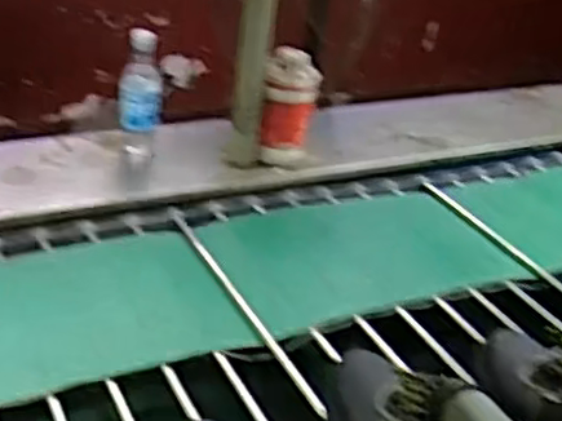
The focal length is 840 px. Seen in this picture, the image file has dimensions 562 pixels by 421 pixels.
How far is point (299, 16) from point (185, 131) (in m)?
0.454

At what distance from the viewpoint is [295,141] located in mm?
1539

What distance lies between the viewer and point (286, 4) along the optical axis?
2.034 m

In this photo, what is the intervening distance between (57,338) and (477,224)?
783 mm

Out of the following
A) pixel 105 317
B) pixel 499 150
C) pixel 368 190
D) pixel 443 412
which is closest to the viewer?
pixel 443 412

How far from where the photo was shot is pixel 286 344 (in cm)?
114.2

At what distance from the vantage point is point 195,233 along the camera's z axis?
136.6 cm

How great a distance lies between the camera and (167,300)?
3.924 feet

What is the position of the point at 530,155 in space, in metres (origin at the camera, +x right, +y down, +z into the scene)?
(0.540, -0.119, 1.836)

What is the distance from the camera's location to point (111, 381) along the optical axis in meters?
1.014

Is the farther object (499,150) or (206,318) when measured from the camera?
(499,150)

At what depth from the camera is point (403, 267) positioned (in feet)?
4.531

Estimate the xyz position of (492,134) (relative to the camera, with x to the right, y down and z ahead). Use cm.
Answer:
(47.0, -16.8, 187.8)

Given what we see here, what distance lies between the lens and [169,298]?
3.932ft

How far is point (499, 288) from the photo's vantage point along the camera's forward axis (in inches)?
52.48

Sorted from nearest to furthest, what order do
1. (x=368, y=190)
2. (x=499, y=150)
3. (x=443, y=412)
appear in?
(x=443, y=412)
(x=368, y=190)
(x=499, y=150)

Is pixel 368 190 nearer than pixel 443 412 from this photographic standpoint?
No

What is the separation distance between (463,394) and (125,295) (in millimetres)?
525

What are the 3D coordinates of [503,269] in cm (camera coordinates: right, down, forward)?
(36.8, 9.7, 140.5)

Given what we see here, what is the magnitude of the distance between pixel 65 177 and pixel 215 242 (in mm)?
306

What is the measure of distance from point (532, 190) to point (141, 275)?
0.844m

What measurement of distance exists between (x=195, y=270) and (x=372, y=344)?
29.2cm

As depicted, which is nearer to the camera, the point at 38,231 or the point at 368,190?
the point at 38,231
